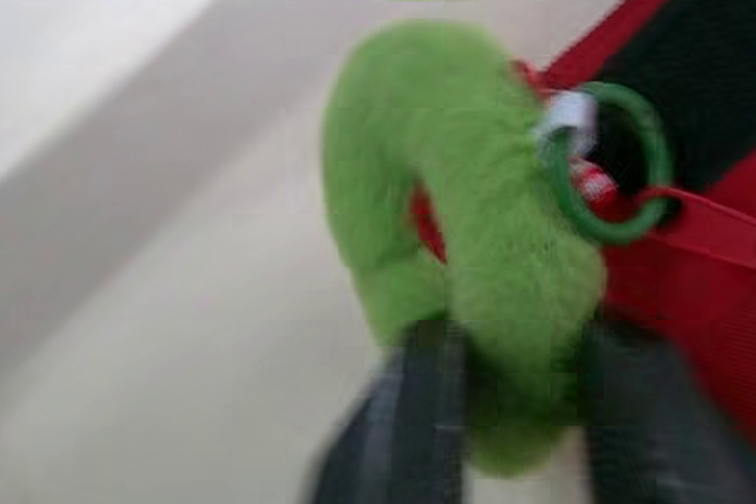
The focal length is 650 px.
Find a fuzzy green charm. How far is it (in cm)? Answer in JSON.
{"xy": [431, 110], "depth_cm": 9.4}
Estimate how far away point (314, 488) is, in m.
0.068
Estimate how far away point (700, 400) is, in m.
0.070
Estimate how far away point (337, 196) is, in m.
0.111
